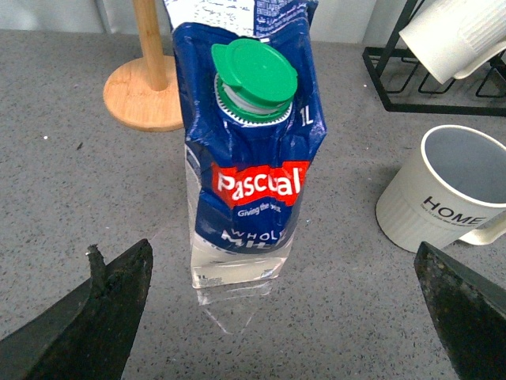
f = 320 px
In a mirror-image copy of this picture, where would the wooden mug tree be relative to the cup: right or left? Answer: Right.
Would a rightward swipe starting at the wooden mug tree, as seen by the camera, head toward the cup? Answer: Yes.
